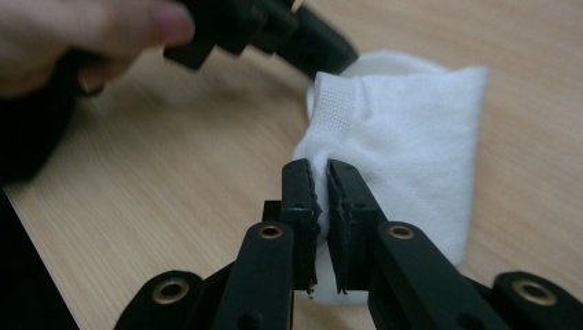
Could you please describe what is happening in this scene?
A white sock-like piece of fabric lies folded on a light wood-grain surface, with black gripper jaws at its near edge. At the upper left, a person's hand is near another black tool that reaches the top of the fabric.
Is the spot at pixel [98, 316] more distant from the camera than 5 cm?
yes
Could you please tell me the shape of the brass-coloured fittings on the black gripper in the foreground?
Round, like rings
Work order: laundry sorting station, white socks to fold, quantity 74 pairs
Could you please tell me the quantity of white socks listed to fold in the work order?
The work order lists 74 pairs of white socks to fold.
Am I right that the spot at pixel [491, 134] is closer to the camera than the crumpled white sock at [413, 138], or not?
no
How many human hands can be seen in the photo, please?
One hand
